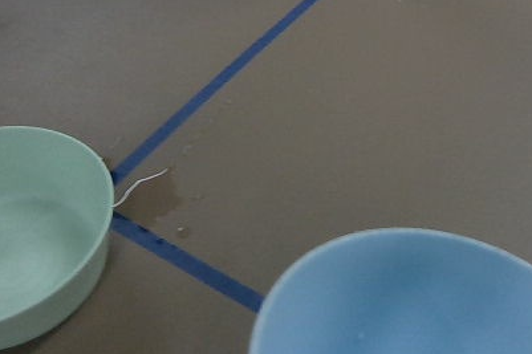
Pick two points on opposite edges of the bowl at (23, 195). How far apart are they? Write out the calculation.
Actual size: about 11.5 cm
Edges: (23, 127), (23, 341)
Apparent size = 341 - 127 = 214 px
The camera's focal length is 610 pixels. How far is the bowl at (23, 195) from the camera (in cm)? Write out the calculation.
Distance = focal length * actual size / apparent size = 610 * 11.5 / 214 = 32.8 cm
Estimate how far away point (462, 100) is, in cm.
46.5
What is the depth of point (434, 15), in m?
0.545
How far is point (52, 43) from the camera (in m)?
0.467
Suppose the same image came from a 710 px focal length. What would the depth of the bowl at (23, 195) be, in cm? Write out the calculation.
Distance = focal length * actual size / apparent size = 710 * 11.5 / 214 = 38.2 cm
